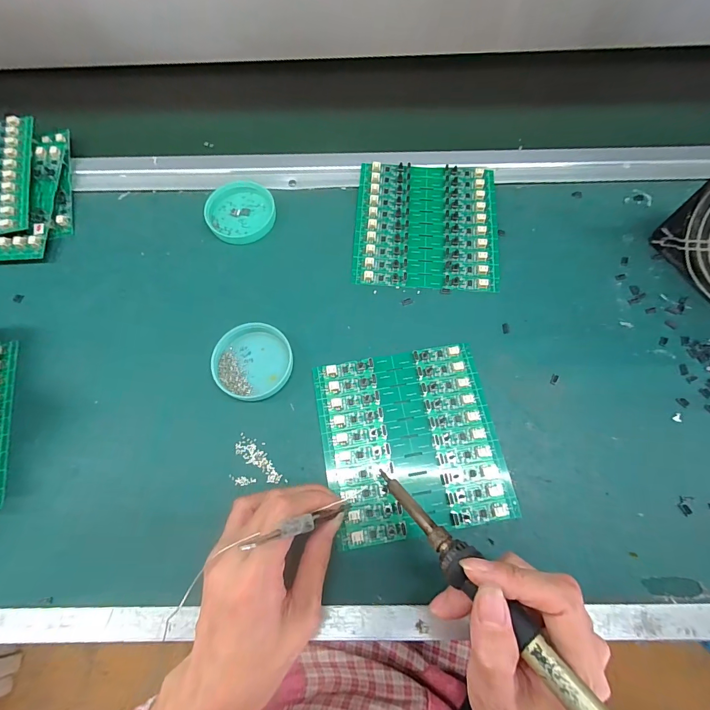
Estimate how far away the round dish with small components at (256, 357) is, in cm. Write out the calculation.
Edge pixels: (210, 363), (293, 363)
Real size ≈ 6.9 cm
Size in pixels = 293 − 210 = 83 px
Focal length ≈ 370 px
Depth = focal length × real size ÷ size in pixels = 370 × 6.9 ÷ 83 = 30.8 cm
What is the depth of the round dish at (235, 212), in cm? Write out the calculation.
Edge pixels: (203, 212), (276, 212)
Real size ≈ 7.2 cm
Size in pixels = 276 − 203 = 73 px
Depth = focal length × real size ÷ size in pixels = 370 × 7.2 ÷ 73 = 36.5 cm
